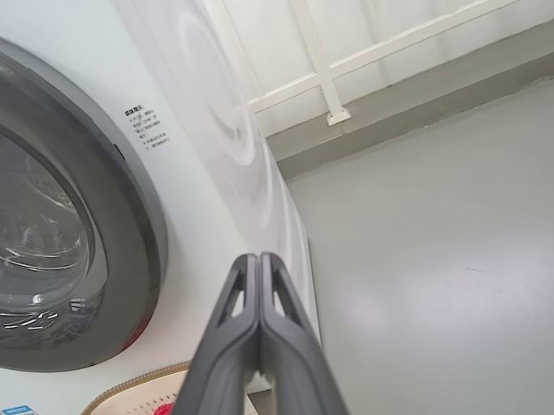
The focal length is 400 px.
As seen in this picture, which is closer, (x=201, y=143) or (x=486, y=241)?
(x=201, y=143)

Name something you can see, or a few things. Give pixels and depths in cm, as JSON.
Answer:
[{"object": "white railing", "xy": [326, 72], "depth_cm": 120.1}]

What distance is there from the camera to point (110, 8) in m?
0.344

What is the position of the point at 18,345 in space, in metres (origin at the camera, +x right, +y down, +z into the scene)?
(-0.366, 0.196, 0.528)

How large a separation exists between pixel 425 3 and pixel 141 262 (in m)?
1.178

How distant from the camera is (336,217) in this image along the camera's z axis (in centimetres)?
99.3

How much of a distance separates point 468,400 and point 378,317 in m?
0.192

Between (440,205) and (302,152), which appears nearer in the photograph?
(440,205)

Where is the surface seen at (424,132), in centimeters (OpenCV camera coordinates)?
(42.6, -21.9, 118.0)

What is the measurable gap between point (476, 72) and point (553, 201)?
2.174 ft

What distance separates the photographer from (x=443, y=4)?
1.199m

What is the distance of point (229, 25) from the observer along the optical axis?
117.7cm

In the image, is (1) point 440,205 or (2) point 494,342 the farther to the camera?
(1) point 440,205

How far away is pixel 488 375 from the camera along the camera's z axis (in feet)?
1.731

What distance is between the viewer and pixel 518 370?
518 mm

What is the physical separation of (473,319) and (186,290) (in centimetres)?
42.1

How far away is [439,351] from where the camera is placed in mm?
584

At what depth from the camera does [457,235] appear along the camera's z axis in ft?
2.528
